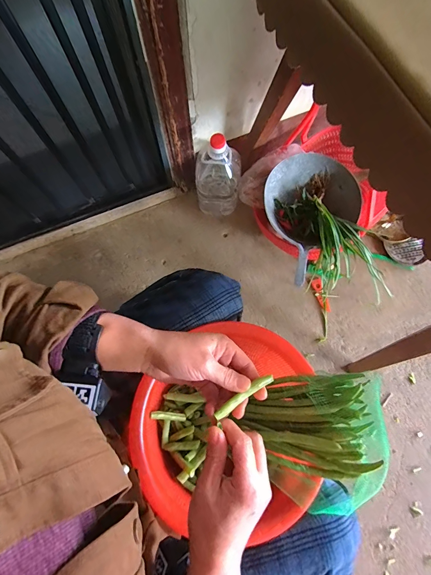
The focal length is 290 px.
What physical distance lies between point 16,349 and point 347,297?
0.817 metres

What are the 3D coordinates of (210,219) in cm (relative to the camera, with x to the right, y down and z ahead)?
(-1.5, -20.7, 90.2)

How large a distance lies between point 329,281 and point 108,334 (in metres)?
0.595

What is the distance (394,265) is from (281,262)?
1.113 feet

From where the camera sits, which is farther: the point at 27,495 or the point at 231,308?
the point at 231,308

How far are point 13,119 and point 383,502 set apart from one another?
5.341 ft

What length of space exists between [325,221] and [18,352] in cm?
65.2

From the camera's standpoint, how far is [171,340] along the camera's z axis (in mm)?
297

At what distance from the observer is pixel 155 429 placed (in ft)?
1.310

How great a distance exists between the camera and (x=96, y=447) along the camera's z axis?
0.679 ft

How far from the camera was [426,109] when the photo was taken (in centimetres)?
29.9

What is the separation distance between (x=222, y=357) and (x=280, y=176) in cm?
56.4

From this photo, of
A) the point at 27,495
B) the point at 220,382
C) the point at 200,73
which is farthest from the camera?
the point at 200,73

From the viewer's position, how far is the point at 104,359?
0.991 ft

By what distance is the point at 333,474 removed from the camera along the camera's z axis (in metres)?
0.354

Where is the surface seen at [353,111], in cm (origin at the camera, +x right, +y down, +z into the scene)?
(16.7, -21.1, 35.5)

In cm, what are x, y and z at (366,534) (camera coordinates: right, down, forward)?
(36.0, 58.8, 70.3)

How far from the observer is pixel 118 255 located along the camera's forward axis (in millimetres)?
866

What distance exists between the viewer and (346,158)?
89.0 cm

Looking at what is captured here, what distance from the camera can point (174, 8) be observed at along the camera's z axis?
0.469 meters

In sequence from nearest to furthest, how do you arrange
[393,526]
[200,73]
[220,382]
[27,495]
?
[27,495] → [220,382] → [200,73] → [393,526]

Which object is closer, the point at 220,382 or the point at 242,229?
the point at 220,382

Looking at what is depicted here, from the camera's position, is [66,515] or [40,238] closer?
[66,515]
